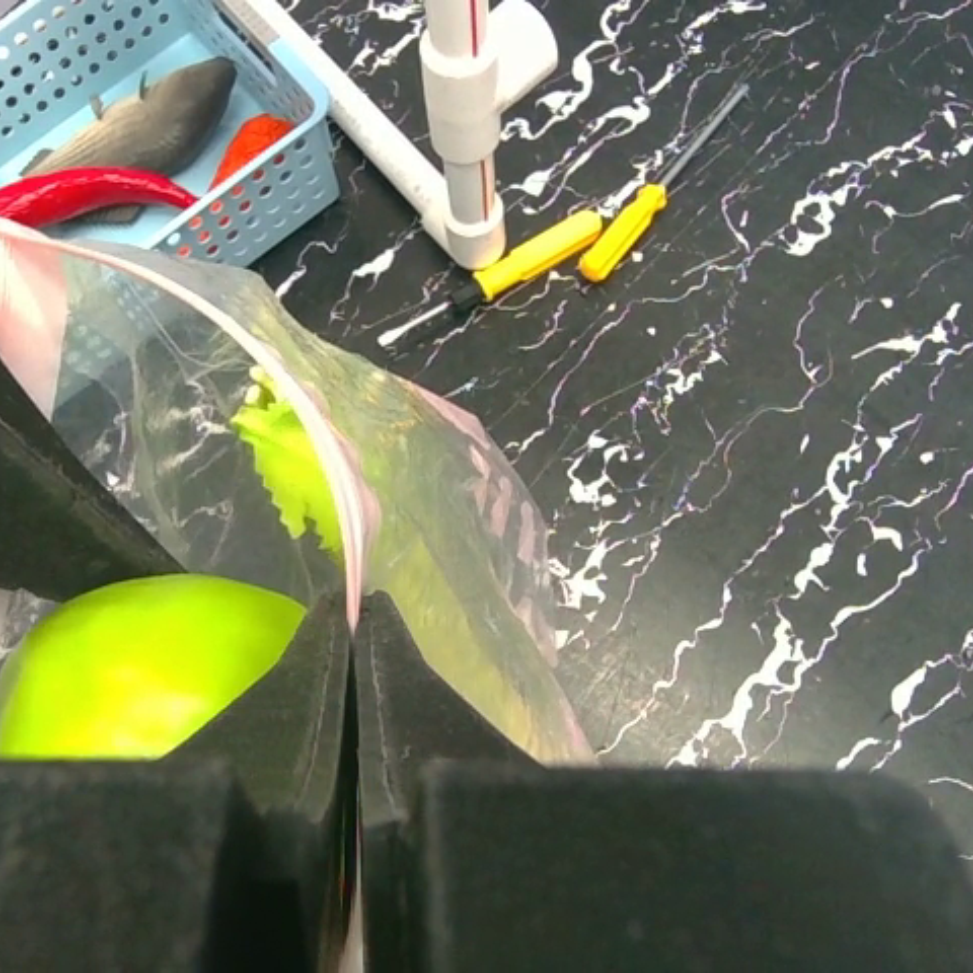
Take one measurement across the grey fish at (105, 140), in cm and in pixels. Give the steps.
Real size ≈ 13.7 cm
Endpoints: (32, 162), (225, 107)
Apparent size = sqrt((225 - 32)^2 + (162 - 107)^2) = 201 px
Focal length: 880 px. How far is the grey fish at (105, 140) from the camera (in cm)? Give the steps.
Distance = focal length * real size / apparent size = 880 * 13.7 / 201 = 60.0 cm
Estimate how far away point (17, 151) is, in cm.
61.4
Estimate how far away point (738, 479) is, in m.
0.467
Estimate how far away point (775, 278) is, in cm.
49.5
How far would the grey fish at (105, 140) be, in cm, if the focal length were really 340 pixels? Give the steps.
Distance = focal length * real size / apparent size = 340 * 13.7 / 201 = 23.2 cm
